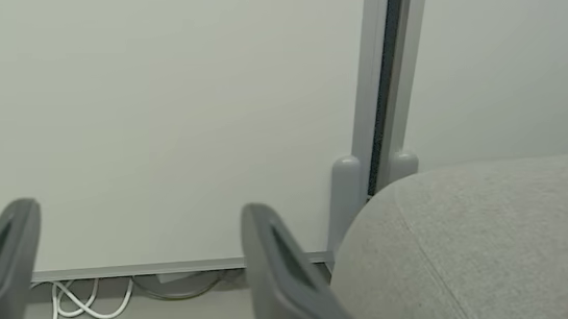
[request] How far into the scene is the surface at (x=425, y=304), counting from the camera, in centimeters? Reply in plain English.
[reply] Along the camera's viewing axis, the surface at (x=425, y=304) is 36.8 cm out.
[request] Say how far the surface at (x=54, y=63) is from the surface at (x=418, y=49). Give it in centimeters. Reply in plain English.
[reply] The direct distance between the surface at (x=54, y=63) and the surface at (x=418, y=49) works out to 46.8 cm.
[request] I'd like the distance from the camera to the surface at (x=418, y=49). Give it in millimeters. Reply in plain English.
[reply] The z-distance from the camera to the surface at (x=418, y=49) is 724 mm.
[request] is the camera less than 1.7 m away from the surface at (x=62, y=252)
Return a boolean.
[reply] true
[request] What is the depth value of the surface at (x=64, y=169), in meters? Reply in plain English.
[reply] Measured from the camera, the surface at (x=64, y=169) is 0.678 m away.
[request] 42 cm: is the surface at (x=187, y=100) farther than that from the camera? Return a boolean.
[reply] true
